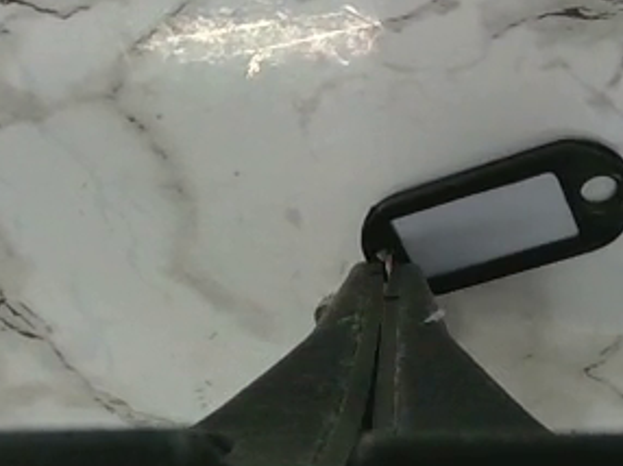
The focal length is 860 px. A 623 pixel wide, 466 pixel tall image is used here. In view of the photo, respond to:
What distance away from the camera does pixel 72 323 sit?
18.3 cm

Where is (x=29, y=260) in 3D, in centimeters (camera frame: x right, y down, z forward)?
(-5.5, 0.5, 17.7)

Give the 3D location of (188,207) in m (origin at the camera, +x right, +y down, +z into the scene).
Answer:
(-0.022, -0.005, 0.162)

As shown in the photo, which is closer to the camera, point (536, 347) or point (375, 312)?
point (375, 312)

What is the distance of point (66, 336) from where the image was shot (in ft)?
0.609

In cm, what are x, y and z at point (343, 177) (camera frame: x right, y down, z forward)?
(0.6, -1.0, 15.1)

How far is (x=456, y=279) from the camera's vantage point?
0.154 metres

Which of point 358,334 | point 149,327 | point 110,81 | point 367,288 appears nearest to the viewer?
point 358,334

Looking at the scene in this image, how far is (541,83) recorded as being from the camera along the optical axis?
133 mm

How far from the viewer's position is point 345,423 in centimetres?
8.3

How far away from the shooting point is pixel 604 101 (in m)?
0.132

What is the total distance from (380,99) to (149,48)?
40 mm

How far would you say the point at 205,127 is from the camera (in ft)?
0.500

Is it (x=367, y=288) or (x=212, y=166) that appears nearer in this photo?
(x=367, y=288)

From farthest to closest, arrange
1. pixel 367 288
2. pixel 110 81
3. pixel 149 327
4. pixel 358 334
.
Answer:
pixel 149 327 > pixel 110 81 > pixel 367 288 > pixel 358 334

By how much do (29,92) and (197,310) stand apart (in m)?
0.051

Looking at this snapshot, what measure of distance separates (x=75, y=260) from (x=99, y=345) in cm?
2.1

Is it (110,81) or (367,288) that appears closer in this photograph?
(367,288)

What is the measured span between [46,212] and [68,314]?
24 mm

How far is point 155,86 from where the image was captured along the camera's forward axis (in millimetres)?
151

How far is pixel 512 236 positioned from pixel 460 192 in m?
0.012

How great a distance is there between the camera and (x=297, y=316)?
16.9 cm
